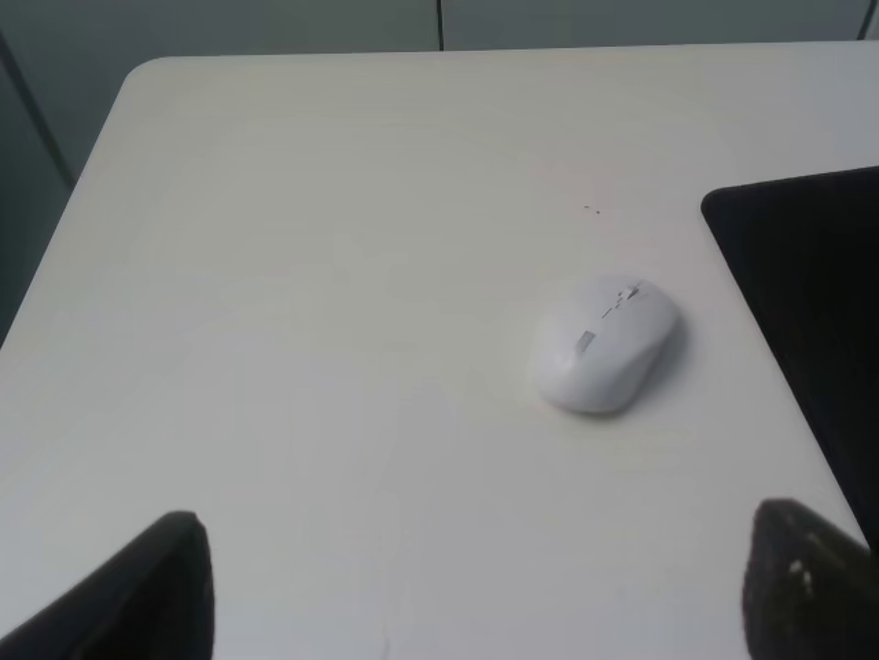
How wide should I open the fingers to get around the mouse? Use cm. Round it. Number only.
6
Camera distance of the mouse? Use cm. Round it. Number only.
46
